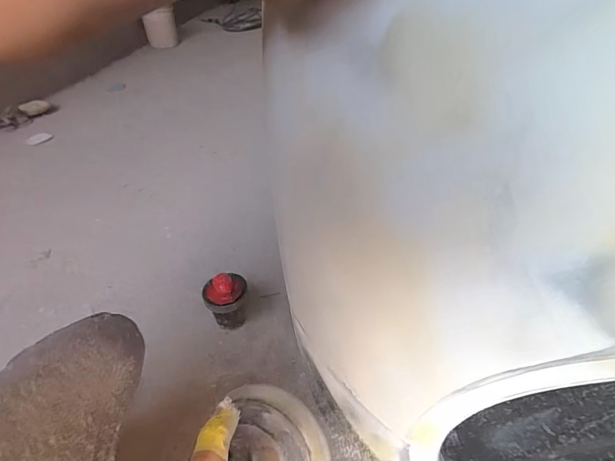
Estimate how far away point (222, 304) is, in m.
0.829
